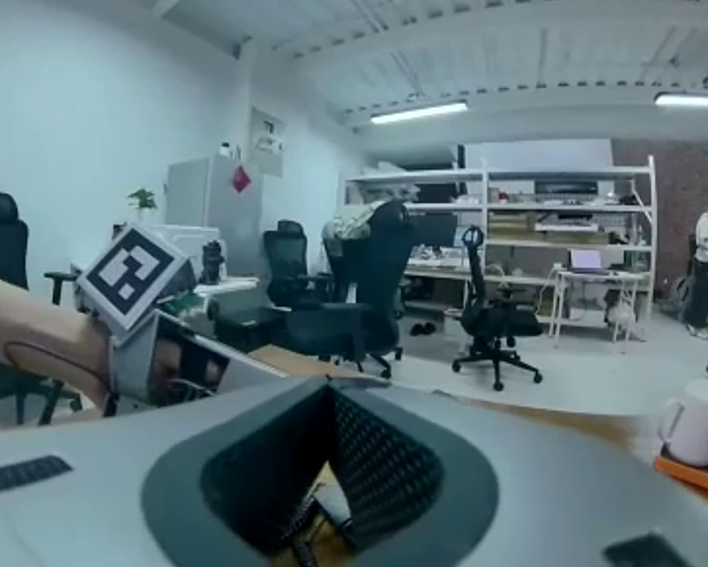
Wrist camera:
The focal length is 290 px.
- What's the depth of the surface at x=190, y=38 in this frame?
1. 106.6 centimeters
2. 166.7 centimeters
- 2. 166.7 centimeters
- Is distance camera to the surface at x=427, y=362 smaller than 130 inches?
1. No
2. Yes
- 2. Yes
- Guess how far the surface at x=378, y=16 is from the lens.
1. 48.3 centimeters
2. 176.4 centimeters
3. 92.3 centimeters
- 2. 176.4 centimeters
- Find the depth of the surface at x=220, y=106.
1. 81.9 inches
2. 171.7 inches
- 1. 81.9 inches
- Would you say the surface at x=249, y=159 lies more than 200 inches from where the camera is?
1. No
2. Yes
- 1. No
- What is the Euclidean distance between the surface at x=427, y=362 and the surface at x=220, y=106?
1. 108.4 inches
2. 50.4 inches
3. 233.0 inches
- 1. 108.4 inches
